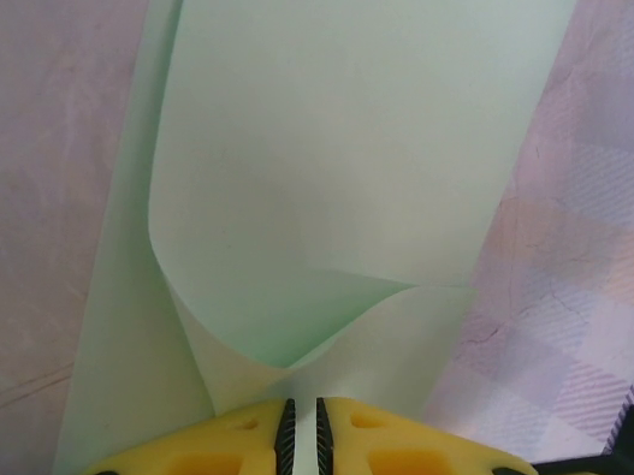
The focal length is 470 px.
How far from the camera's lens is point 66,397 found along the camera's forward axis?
5.9 cm

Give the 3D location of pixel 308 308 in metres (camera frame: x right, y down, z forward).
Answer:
(-0.002, 0.013, 0.088)

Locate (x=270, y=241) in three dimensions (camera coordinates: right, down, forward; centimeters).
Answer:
(-0.8, 0.1, 7.6)

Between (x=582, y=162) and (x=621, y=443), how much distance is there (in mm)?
91

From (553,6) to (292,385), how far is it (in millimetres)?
109

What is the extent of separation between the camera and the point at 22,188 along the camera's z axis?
4.8 cm

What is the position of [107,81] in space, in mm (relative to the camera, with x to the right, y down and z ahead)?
(-23, -17, 51)

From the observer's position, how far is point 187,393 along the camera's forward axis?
0.241 ft

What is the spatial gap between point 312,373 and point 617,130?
0.536ft

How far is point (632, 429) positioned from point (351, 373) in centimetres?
9.4

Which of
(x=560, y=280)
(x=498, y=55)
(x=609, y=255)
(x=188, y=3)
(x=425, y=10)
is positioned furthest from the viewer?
(x=609, y=255)

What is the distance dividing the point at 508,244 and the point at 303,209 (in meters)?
0.09

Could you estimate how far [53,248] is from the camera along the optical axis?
0.172ft

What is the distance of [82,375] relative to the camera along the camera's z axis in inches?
2.35

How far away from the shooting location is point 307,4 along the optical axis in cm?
6.7

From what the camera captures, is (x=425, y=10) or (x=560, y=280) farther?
(x=560, y=280)

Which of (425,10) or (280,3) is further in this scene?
(425,10)

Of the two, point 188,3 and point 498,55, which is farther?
point 498,55

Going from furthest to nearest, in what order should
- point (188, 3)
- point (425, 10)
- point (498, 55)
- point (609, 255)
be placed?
point (609, 255) → point (498, 55) → point (425, 10) → point (188, 3)

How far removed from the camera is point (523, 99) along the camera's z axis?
0.396ft

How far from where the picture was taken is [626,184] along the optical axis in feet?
0.72

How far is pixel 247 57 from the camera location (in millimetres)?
62
